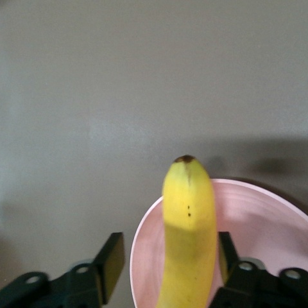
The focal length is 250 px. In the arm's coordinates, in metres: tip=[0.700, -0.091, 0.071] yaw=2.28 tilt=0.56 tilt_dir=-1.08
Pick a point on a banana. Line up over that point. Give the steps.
Banana: at (189, 238)
Where the gripper would land: (172, 244)
Error right in the picture ≈ 0.012 m
Error up in the picture ≈ 0.006 m
Picture right, in the arm's axes = (cos(yaw), sin(yaw)) = (cos(2.28), sin(2.28)) = (-0.651, 0.759)
Picture up, in the arm's axes = (-sin(yaw), cos(yaw)) = (-0.759, -0.651)
Move = error right × picture right + error up × picture up = 0.012 × (-0.651, 0.759) + 0.006 × (-0.759, -0.651) = (-0.012, 0.005) m
New position = tip + move = (0.700, -0.091) + (-0.012, 0.005) = (0.688, -0.086) m
Distance to move = √((-0.012)² + 0.005²) = 0.013 m
Lined up before moving (within 0.02 m)? 0.013 < 0.02, so yes
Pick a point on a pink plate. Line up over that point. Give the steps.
Pink plate: at (269, 238)
Where the gripper would land: (172, 244)
Error right in the picture ≈ 0.049 m
Error up in the picture ≈ -0.006 m (measured in the arm's xy plane; from this camera angle, the point appears above the landing spot)
Picture right, in the arm's axes = (cos(yaw), sin(yaw)) = (cos(2.28), sin(2.28)) = (-0.651, 0.759)
Picture up, in the arm's axes = (-sin(yaw), cos(yaw)) = (-0.759, -0.651)
Move = error right × picture right + error up × picture up = 0.049 × (-0.651, 0.759) + (-0.006) × (-0.759, -0.651) = (-0.027, 0.041) m
New position = tip + move = (0.700, -0.091) + (-0.027, 0.041) = (0.673, -0.050) m
Distance to move = √((-0.027)² + 0.041²) = 0.049 m
Lined up before moving (within 0.02 m)? 0.049 ≥ 0.02, so no
